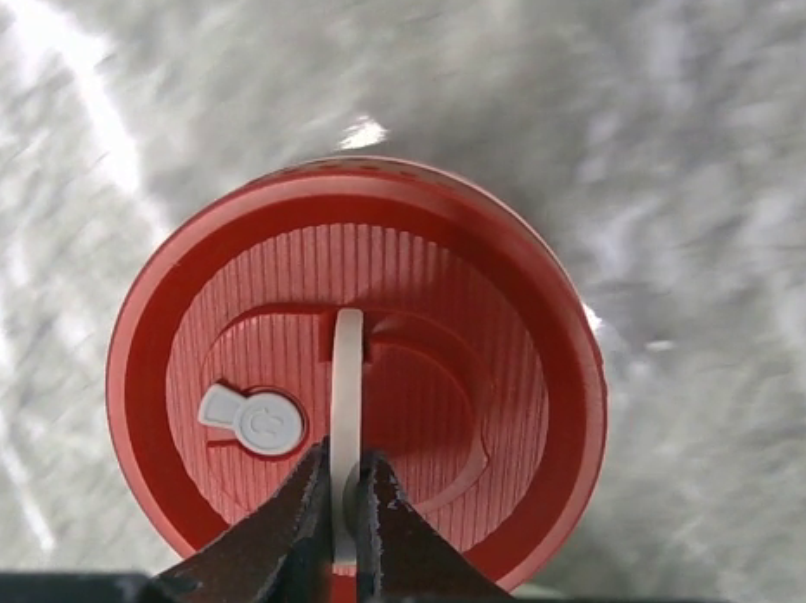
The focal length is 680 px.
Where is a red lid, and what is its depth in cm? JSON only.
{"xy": [485, 396], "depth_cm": 15.4}
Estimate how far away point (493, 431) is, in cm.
15.7
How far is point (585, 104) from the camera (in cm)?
18.3
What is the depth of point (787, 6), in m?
0.169
